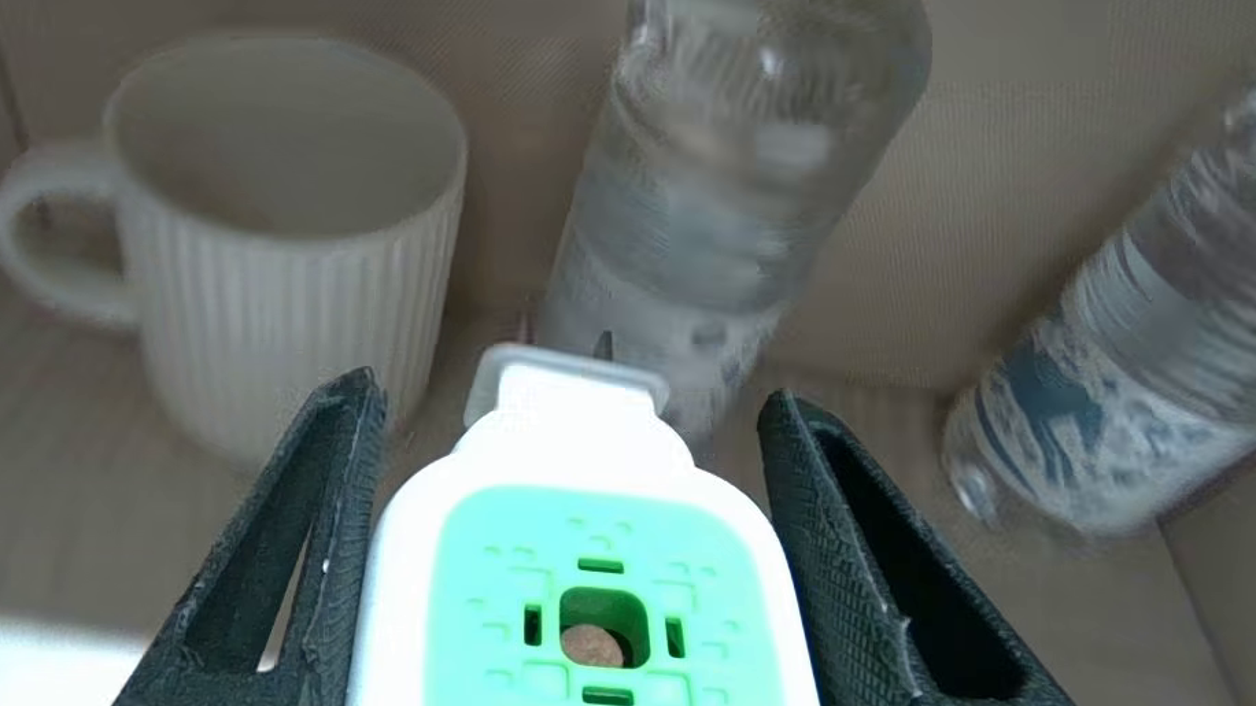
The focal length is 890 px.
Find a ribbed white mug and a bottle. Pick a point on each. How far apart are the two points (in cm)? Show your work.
Ribbed white mug: at (277, 159), depth ≈ 26.8 cm
Bottle: at (776, 54), depth ≈ 18.0 cm
Difference in the image plane ≈ 12.4 cm
Depth difference = 26.8 − 18.0 = 8.8 cm
Distance = √(difference in the image plane² + depth difference²) = √(12.4² + 8.8²) = 15.2 cm
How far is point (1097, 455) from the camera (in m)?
0.273
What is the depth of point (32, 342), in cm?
31.3
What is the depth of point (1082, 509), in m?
0.288
